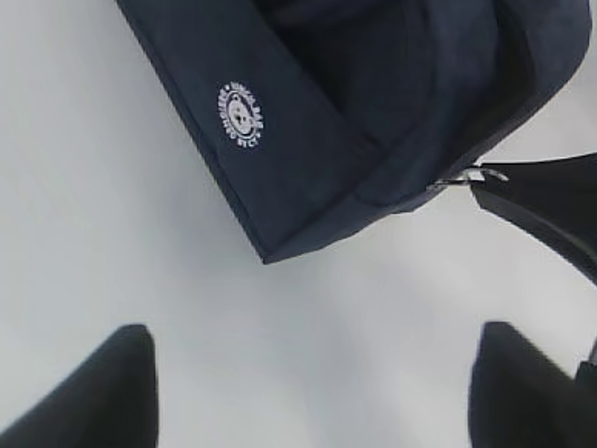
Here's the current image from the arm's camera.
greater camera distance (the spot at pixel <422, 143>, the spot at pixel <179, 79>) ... spot at pixel <179, 79>
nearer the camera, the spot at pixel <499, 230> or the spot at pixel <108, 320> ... spot at pixel <108, 320>
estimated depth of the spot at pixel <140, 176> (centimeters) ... 42.0
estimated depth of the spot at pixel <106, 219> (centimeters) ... 40.7
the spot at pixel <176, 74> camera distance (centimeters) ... 41.1
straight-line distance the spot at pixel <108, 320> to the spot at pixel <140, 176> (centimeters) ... 8.1
